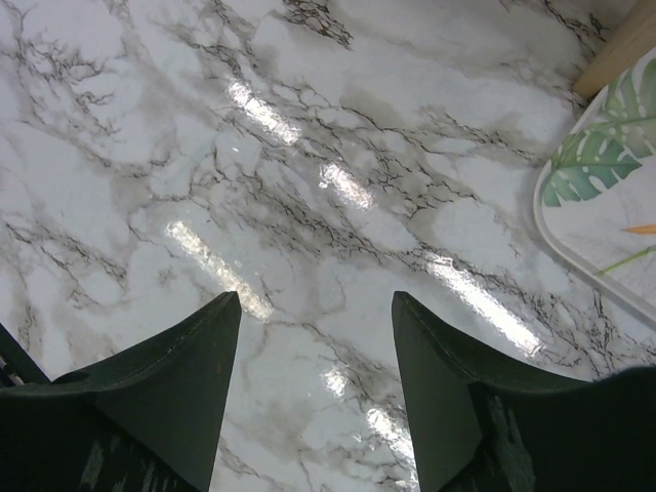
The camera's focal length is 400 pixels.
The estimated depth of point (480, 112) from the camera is 299mm.
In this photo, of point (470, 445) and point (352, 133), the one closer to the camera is point (470, 445).
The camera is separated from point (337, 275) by 311mm.
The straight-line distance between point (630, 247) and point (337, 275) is 208mm.
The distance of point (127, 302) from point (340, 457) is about 214mm.
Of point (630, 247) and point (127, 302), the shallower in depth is point (630, 247).
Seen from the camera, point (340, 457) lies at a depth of 307mm.
